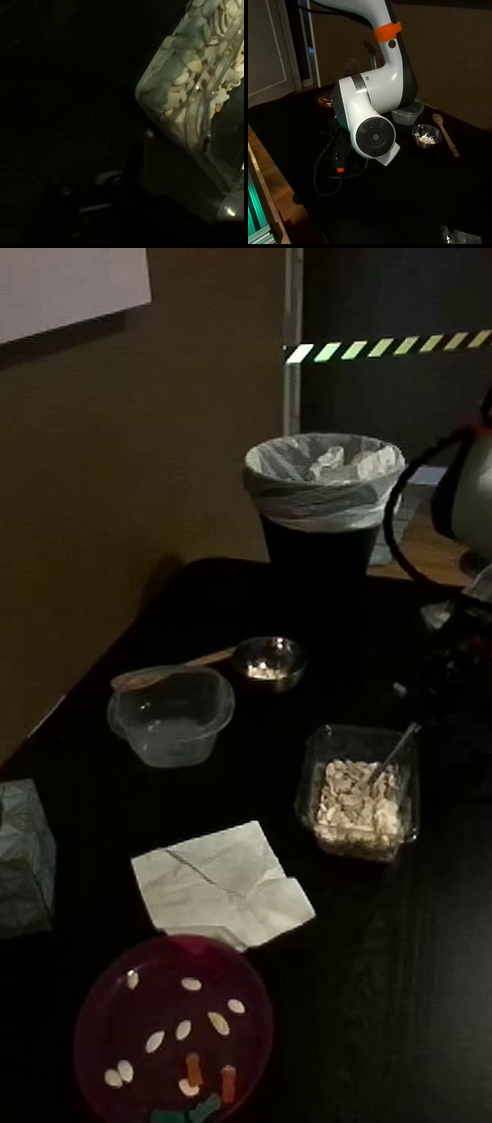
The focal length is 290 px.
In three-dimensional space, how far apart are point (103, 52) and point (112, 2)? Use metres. It comes to 0.03 m.
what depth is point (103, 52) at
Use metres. Approximately 0.17 m.
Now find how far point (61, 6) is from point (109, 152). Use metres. Around 0.10 m.
